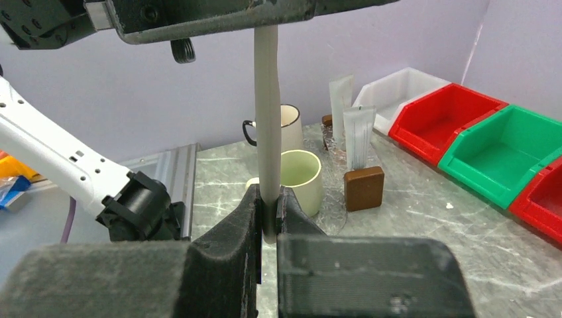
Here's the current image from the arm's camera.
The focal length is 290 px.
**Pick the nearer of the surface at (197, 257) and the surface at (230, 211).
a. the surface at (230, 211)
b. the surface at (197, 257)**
b. the surface at (197, 257)

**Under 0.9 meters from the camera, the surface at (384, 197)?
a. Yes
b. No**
a. Yes

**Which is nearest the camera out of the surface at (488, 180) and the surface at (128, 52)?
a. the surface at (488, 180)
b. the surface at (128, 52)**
a. the surface at (488, 180)

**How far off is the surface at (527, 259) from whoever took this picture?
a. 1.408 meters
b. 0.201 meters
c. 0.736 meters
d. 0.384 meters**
d. 0.384 meters

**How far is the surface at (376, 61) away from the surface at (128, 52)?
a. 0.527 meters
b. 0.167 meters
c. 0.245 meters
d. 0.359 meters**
a. 0.527 meters

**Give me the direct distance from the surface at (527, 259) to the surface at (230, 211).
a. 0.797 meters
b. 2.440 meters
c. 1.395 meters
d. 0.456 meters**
d. 0.456 meters

